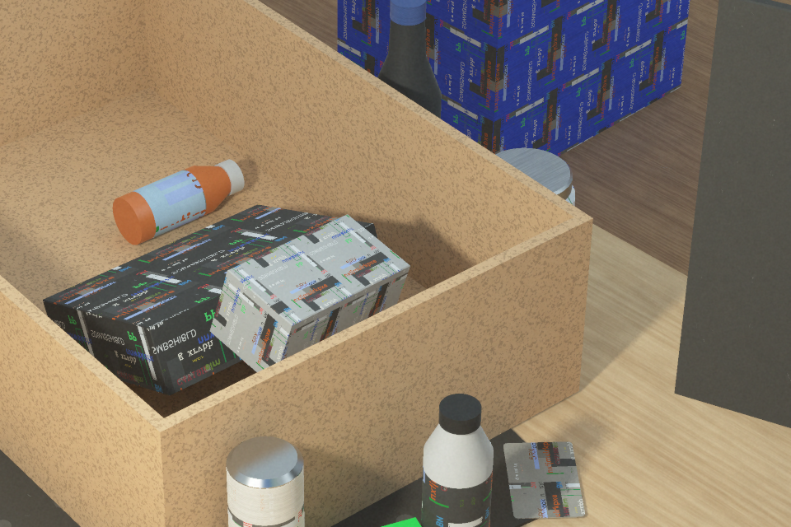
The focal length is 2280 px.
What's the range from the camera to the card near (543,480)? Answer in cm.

174 cm

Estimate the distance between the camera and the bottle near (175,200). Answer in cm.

197 cm

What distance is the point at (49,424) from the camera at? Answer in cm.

167 cm

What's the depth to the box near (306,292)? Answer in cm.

166 cm

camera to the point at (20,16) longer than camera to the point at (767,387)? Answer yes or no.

yes

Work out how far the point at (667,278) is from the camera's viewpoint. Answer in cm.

196 cm

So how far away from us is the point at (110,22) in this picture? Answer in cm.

212 cm

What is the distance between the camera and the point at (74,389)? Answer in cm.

161 cm

